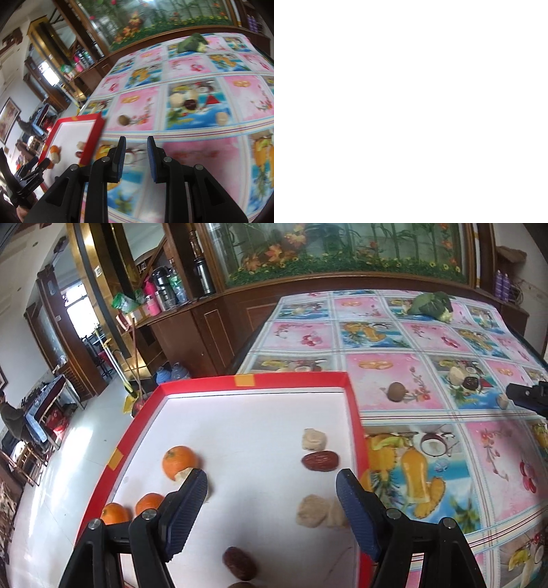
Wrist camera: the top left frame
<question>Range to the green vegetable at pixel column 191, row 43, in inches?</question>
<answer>It's about 11.0 in away.</answer>
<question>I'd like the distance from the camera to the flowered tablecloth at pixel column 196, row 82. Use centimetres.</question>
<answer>About 20.4 cm.</answer>
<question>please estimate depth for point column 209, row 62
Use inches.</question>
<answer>9.0 in.</answer>
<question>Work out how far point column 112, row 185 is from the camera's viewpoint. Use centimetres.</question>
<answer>I'd estimate 14.2 cm.</answer>
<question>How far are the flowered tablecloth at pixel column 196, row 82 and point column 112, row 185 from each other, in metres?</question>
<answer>Close to 0.267 m.</answer>
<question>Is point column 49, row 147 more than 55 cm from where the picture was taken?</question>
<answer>No.</answer>
